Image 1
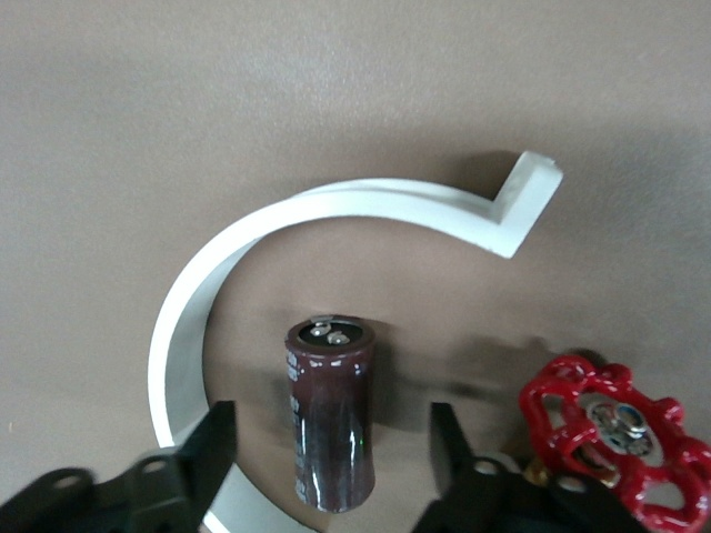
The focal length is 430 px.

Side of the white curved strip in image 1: right.
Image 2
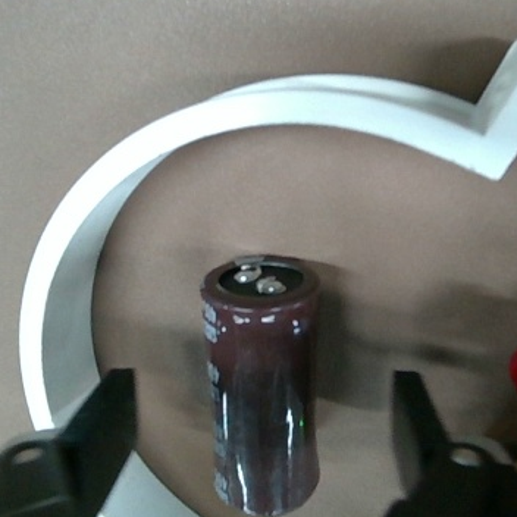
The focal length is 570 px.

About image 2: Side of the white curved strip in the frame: right.
